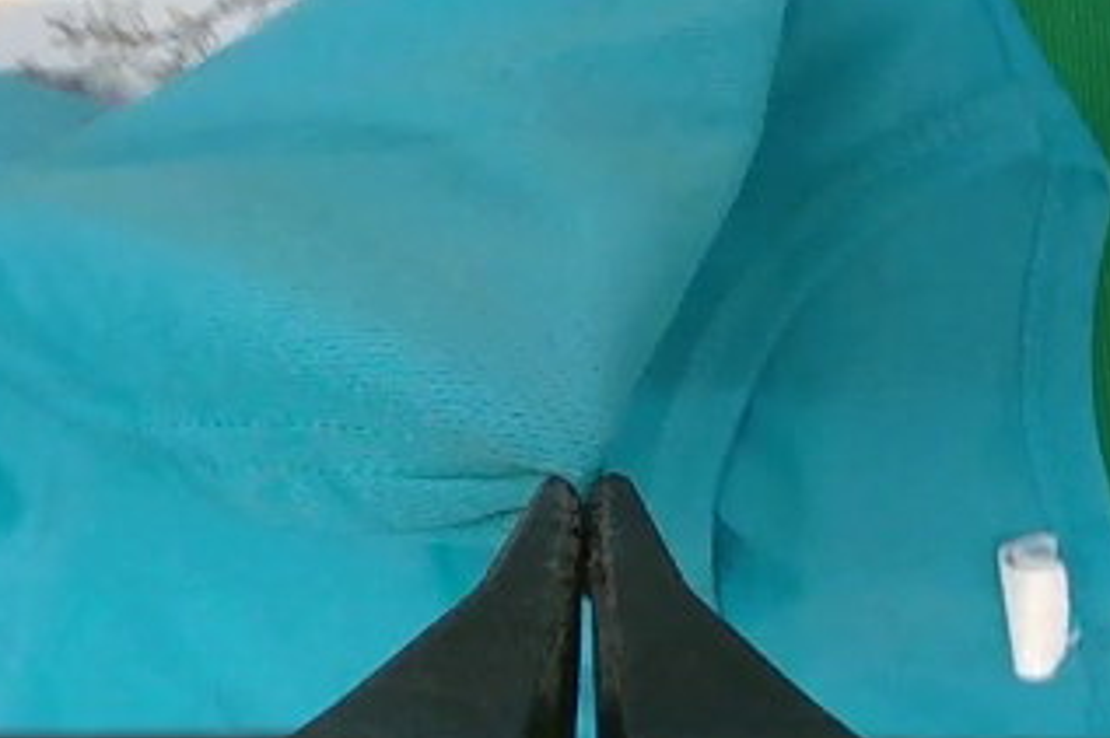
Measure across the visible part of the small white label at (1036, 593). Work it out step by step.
Physical size ≈ 2.9 cm
Endpoints: (1027, 535), (1049, 677)
Size in the image = √((1049 - 1027)² + (677 - 535)²) = 144 px
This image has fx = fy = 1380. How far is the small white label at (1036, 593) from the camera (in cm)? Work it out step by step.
Depth = focal length × physical size / size in the image = 1380 × 2.9 / 144 = 27.8 cm
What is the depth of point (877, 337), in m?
0.261
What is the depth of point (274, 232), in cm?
18.7
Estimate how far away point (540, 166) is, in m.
0.192
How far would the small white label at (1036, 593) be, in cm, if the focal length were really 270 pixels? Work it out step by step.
Depth = focal length × physical size / size in the image = 270 × 2.9 / 144 = 5.4 cm
